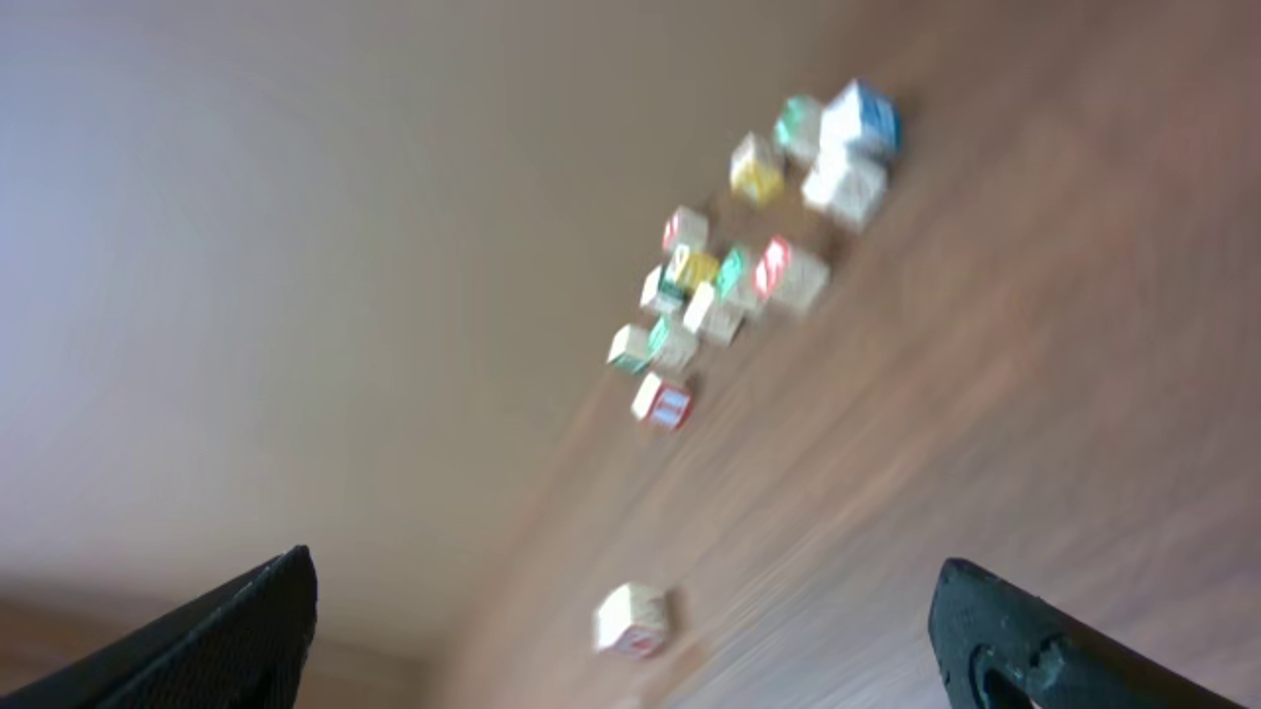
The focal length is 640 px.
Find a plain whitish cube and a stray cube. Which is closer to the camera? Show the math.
Plain whitish cube: at (712, 316), depth ≈ 45.0 cm
Stray cube: at (633, 623), depth ≈ 37.7 cm
Compare the depths: 37.7 < 45.0
Closer to the camera: stray cube
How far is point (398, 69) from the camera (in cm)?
52.3
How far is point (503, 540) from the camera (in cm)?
83.5
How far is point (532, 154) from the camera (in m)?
0.569
